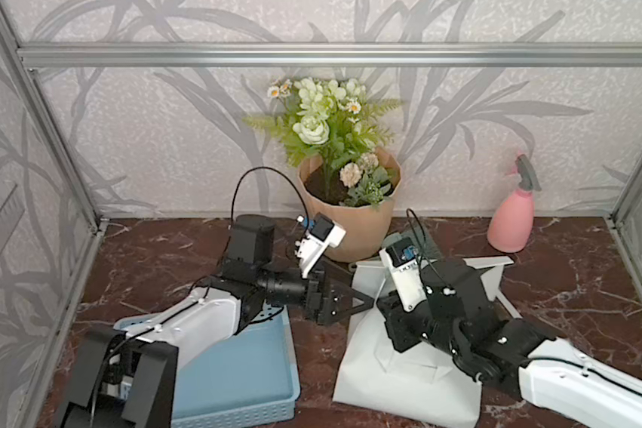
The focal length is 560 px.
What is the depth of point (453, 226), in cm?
122.2
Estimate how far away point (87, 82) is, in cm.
102.2
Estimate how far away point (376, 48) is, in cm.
97.2
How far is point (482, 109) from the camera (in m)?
1.079
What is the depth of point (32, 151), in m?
1.045
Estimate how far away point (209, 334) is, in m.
0.649
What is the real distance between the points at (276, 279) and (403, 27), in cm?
49.8
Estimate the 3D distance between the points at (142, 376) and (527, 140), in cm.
92.2
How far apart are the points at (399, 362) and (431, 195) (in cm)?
49.3
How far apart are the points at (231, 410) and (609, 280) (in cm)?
80.2
